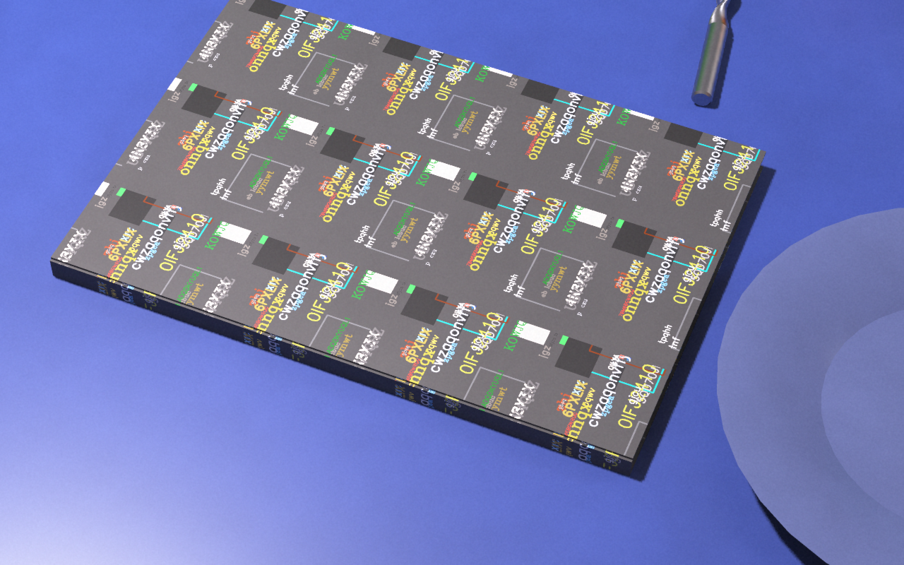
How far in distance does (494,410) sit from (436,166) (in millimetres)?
118

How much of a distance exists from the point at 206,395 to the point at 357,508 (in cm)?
7.4

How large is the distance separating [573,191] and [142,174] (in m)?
0.167

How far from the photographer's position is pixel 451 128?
0.832 meters

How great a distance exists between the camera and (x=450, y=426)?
0.755 meters

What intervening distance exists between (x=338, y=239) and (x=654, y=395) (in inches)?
5.36

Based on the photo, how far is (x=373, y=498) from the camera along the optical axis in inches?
28.95

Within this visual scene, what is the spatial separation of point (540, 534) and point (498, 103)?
0.197m

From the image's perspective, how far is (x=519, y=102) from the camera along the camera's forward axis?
0.842 m

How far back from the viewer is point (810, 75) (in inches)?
34.13

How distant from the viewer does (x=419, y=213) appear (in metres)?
0.804

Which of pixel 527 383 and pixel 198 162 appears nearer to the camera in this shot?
pixel 527 383

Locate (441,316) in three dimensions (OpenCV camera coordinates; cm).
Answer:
(-0.4, 1.2, 77.4)

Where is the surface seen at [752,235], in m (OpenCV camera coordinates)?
(0.116, -0.018, 0.813)

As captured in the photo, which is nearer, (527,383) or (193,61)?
(527,383)

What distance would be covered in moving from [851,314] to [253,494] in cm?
23.1

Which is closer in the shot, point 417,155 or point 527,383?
point 527,383

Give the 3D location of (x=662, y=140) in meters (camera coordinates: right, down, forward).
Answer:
(0.083, -0.056, 0.830)

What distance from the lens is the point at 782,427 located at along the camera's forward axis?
74.2cm

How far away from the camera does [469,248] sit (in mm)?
794

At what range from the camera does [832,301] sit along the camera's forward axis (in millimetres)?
779
